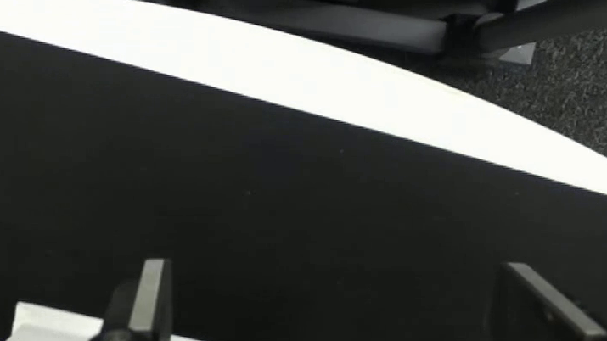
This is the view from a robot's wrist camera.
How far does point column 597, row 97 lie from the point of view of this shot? Estimated at 100.6 cm.
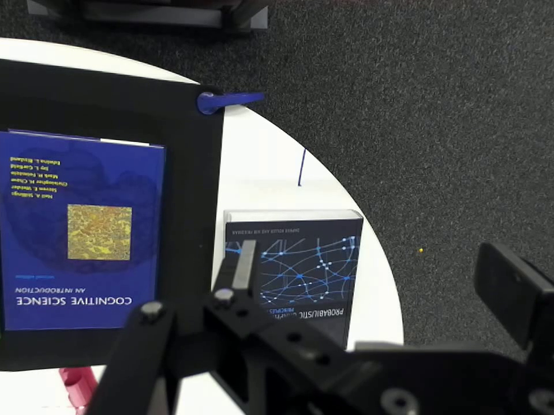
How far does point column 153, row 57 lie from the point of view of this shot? Estimated at 116.3 cm.
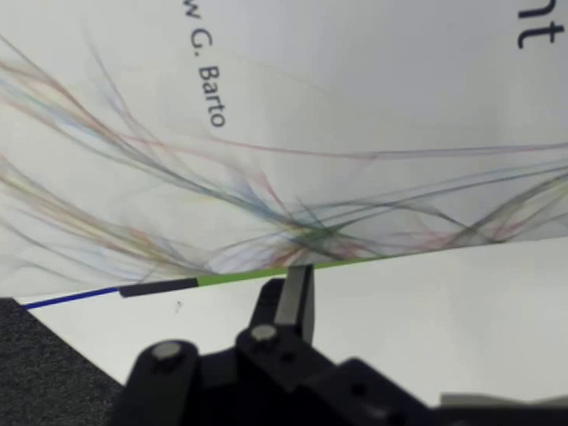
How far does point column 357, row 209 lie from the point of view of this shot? Estimated at 14.0 cm.
